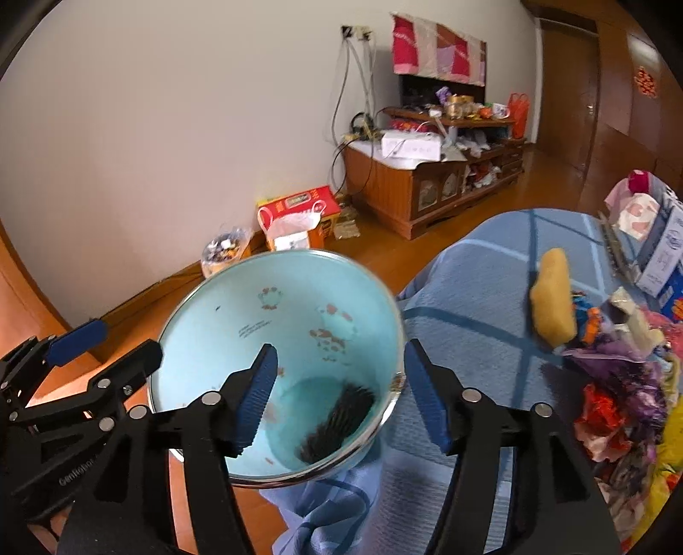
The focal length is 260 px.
<question>distance from camera to the light blue basin at (239, 307) (cm)? Reply in plain English.</question>
<answer>In this image, the depth of the light blue basin at (239, 307) is roughly 28.8 centimetres.</answer>
<question>Give me the range from the camera to the blue checked cloth at (469, 290). (in cm) Reply in plain English.</question>
<answer>The range from the camera to the blue checked cloth at (469, 290) is 19.6 centimetres.</answer>
<question>Determine whether the yellow sponge at (553, 299) is positioned at a distance of less than 7 centimetres from the camera. Write 1 for yes and 0 for no.</question>
<answer>0</answer>
<question>Camera-to-point at (118, 211) range (cm)? Reply in plain English.</question>
<answer>From the lens, the point at (118, 211) is about 81.6 centimetres away.</answer>
<question>Estimate the depth separation of the point at (442, 75) relative to the point at (494, 223). (in cm) Reply in plain English.</question>
<answer>The difference in camera distance, the point at (442, 75) minus the point at (494, 223), is 82.0 centimetres.</answer>
<question>Determine the distance from the blue checked cloth at (469, 290) to the yellow sponge at (553, 299). (in cm) Reply in plain English.</question>
<answer>The Euclidean distance from the blue checked cloth at (469, 290) to the yellow sponge at (553, 299) measures 7.2 centimetres.</answer>
